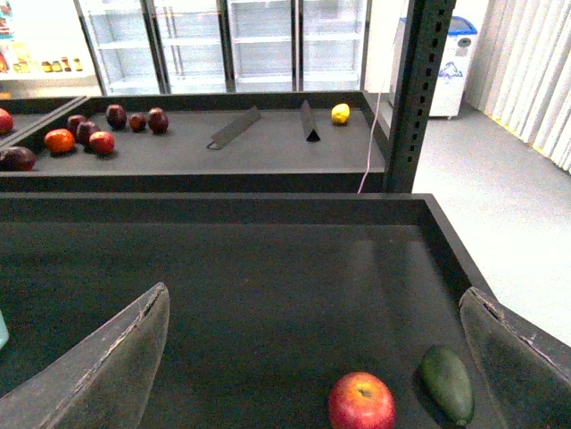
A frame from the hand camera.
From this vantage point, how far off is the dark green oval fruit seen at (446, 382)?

45.0cm

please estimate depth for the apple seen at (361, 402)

40.8cm

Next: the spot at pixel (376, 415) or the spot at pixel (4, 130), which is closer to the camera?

the spot at pixel (376, 415)

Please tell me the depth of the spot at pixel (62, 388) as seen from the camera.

6.2cm

